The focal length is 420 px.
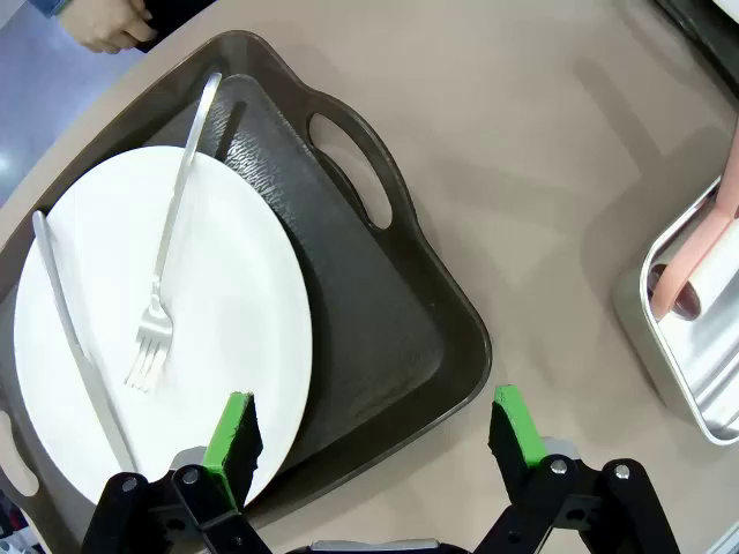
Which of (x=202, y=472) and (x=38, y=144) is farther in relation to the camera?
(x=38, y=144)

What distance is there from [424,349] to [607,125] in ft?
0.636

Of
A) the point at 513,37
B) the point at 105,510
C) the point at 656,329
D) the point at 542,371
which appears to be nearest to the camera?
the point at 105,510

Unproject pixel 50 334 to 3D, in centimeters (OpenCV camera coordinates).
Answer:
(-24.6, 3.9, 25.6)

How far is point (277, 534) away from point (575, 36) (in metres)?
0.408

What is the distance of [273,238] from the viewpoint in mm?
232

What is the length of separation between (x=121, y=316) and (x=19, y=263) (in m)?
0.139

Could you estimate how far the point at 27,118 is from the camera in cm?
132.0

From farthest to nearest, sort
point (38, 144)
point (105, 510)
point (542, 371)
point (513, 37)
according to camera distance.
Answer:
point (38, 144)
point (513, 37)
point (542, 371)
point (105, 510)

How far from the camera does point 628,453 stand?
21.3 cm

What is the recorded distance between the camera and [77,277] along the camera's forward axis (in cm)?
25.9

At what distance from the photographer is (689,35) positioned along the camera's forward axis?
0.752ft

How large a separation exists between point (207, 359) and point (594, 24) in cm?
36.6

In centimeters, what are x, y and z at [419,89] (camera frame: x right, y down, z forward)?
(3.4, -12.8, 25.5)

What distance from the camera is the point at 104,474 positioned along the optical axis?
23.9 centimetres

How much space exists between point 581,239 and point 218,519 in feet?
0.779

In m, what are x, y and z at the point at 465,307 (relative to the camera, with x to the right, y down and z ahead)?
(0.049, 0.012, 0.209)

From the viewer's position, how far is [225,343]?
24.0cm

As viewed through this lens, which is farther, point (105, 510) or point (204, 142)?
point (204, 142)

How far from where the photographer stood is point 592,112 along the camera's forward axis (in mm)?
239

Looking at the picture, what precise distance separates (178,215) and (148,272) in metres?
0.045

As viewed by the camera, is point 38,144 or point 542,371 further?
point 38,144

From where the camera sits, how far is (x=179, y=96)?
0.863ft
